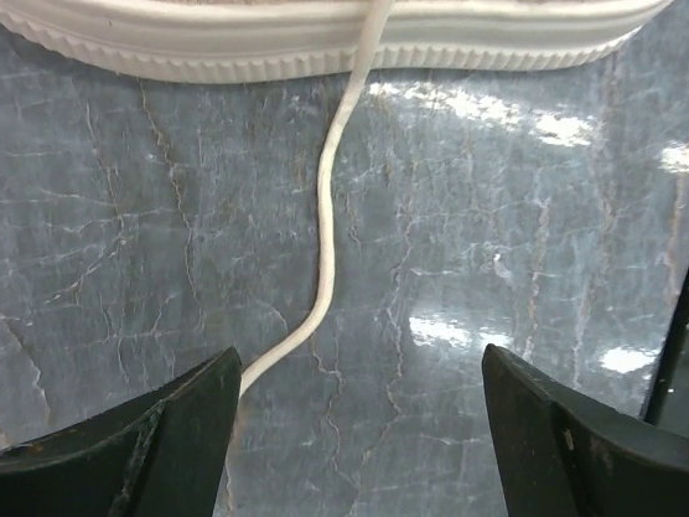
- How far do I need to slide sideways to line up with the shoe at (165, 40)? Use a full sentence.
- Lining my fingers up with the shoe at (165, 40) takes a sideways move of 2 inches left.
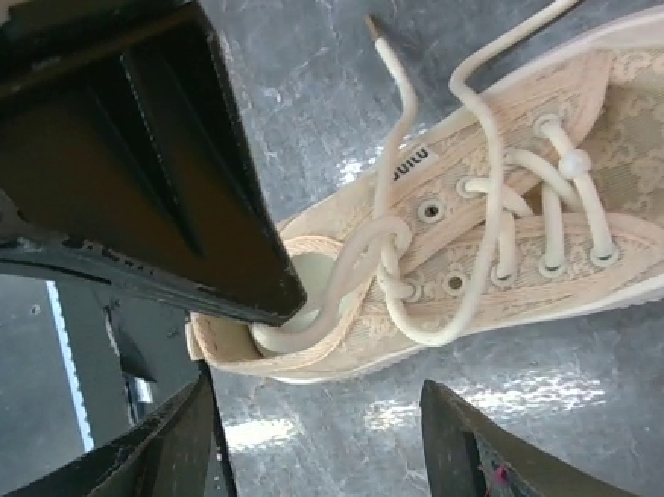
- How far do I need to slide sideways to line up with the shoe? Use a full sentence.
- Lining my fingers up with the shoe takes a sideways move of 4 inches right.
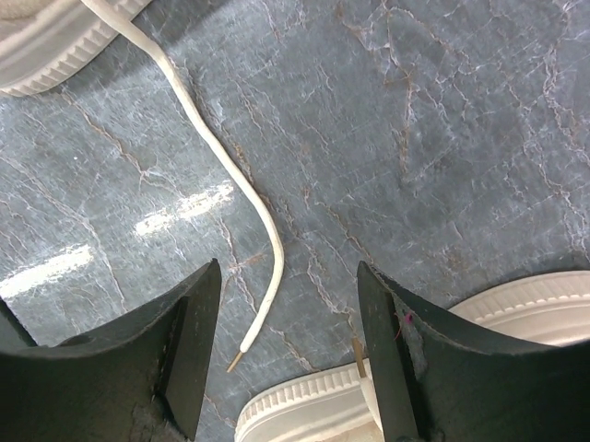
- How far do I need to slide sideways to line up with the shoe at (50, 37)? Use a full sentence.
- Lining my fingers up with the shoe at (50, 37) takes a sideways move of 3 inches left.
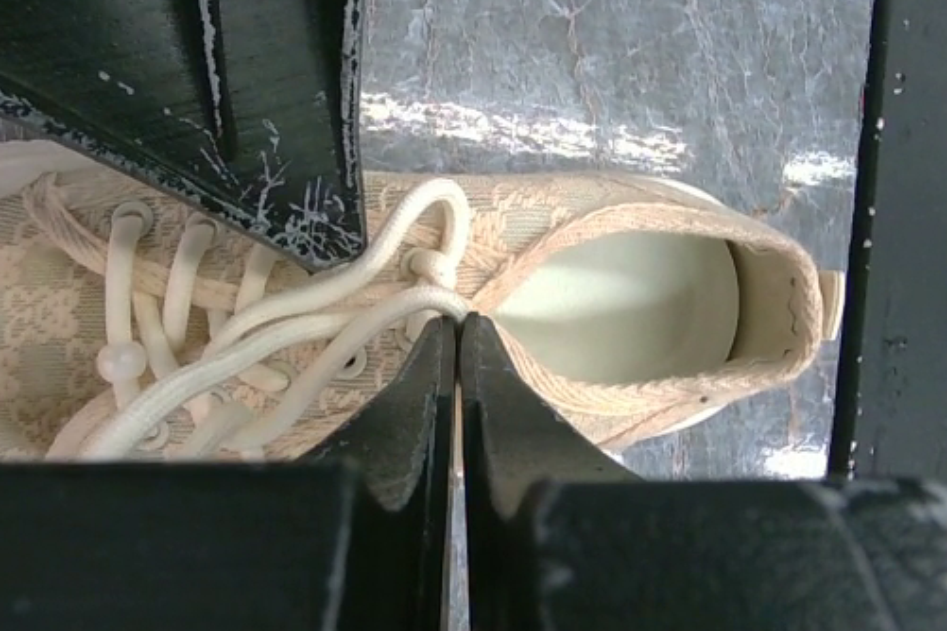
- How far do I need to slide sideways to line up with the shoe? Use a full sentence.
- Lining my fingers up with the shoe takes a sideways move of 4 inches left.
